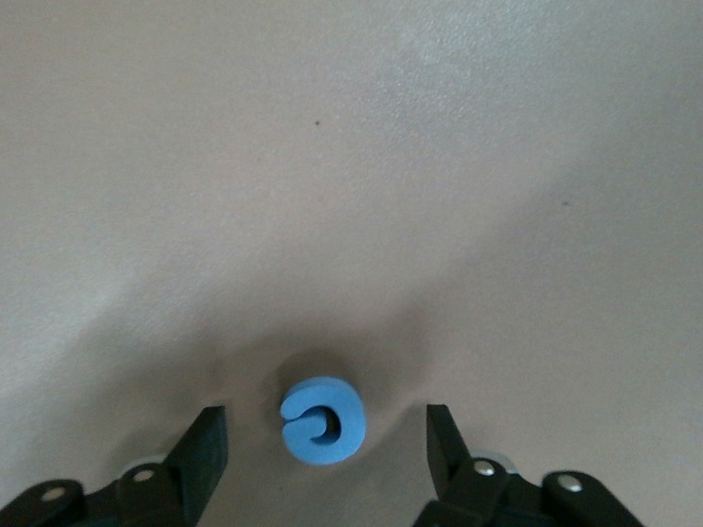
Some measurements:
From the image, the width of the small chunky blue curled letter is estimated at 1.1 inches.
